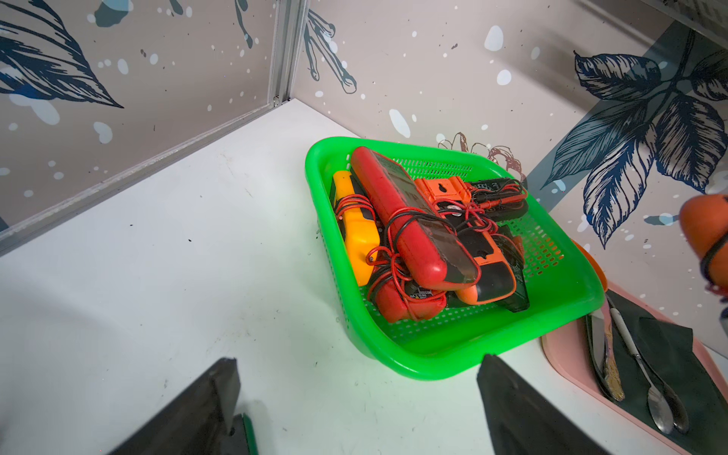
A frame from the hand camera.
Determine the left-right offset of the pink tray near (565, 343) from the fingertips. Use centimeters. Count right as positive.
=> 30.6
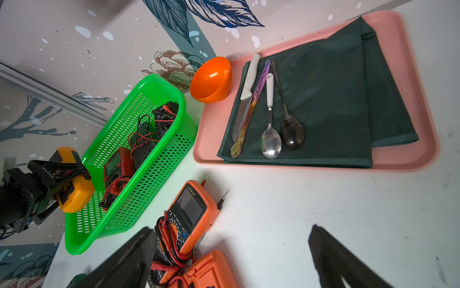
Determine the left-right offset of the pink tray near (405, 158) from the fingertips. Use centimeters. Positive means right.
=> 21.8
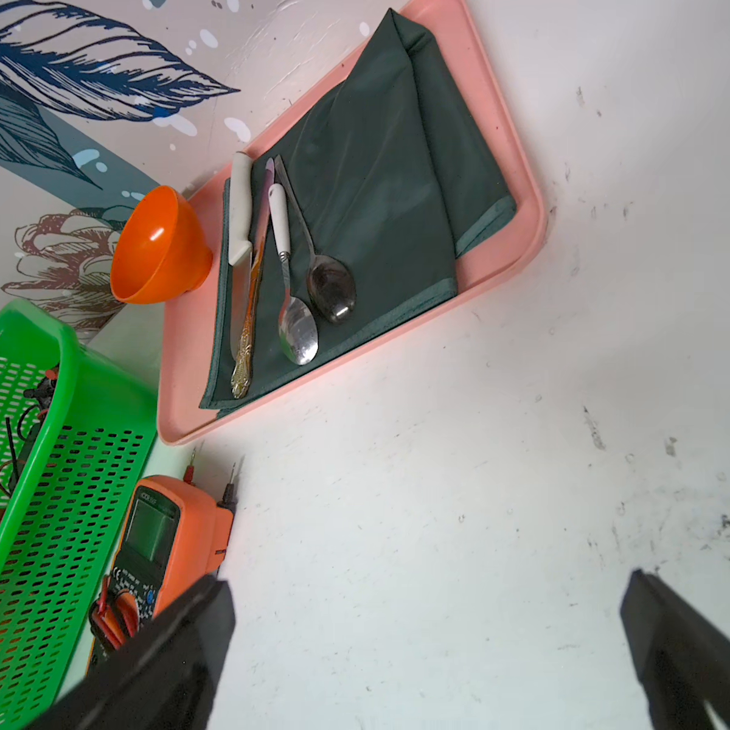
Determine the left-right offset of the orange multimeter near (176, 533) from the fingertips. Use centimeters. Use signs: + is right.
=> -17.4
